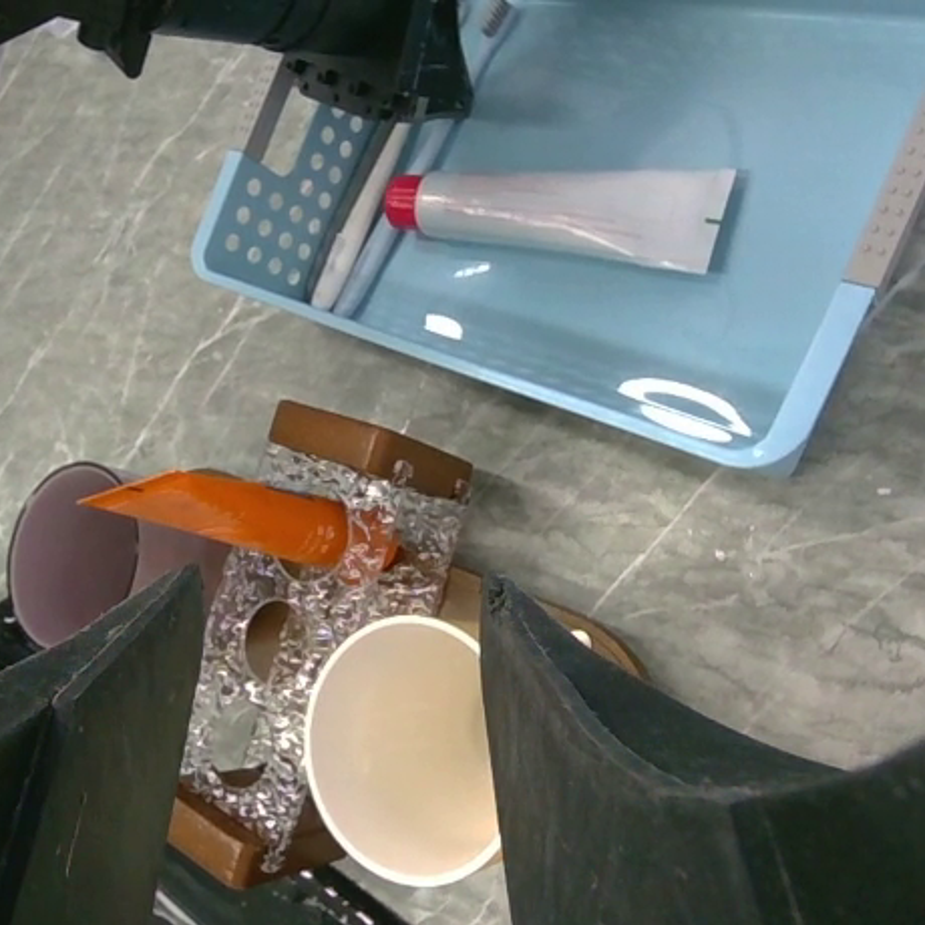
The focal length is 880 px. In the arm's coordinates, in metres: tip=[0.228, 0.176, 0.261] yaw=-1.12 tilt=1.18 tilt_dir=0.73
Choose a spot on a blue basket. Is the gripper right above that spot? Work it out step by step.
Blue basket: pixel (807, 91)
Where the gripper would land: (703, 642)
Error right in the picture: about 0.062 m
Error up in the picture: about 0.224 m
Picture right, in the arm's axes = (cos(yaw), sin(yaw)) = (cos(-1.12), sin(-1.12)) = (0.436, -0.900)
Picture up, in the arm's axes = (-sin(yaw), cos(yaw)) = (0.900, 0.436)
Move = error right * picture right + error up * picture up = 0.062 * (0.436, -0.900) + 0.224 * (0.900, 0.436) = (0.229, 0.042) m
New position = tip + move = (0.228, 0.176) + (0.229, 0.042) = (0.457, 0.218) m
Distance to move = sqrt(0.229^2 + 0.042^2) = 0.233 m
Lined up (within 0.02 m)? 0.233 >= 0.02, so no
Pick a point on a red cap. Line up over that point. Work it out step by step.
Red cap: pixel (405, 190)
Where the gripper would land: (703, 642)
Error right in the picture: about -0.115 m
Error up in the picture: about 0.220 m
Picture right, in the arm's axes = (cos(yaw), sin(yaw)) = (cos(-1.12), sin(-1.12)) = (0.436, -0.900)
Picture up, in the arm's axes = (-sin(yaw), cos(yaw)) = (0.900, 0.436)
Move = error right * picture right + error up * picture up = -0.115 * (0.436, -0.900) + 0.220 * (0.900, 0.436) = (0.148, 0.199) m
New position = tip + move = (0.228, 0.176) + (0.148, 0.199) = (0.376, 0.375) m
Distance to move = sqrt(0.148^2 + 0.199^2) = 0.248 m
Lined up to begin with (within 0.02 m)? 0.248 >= 0.02, so no
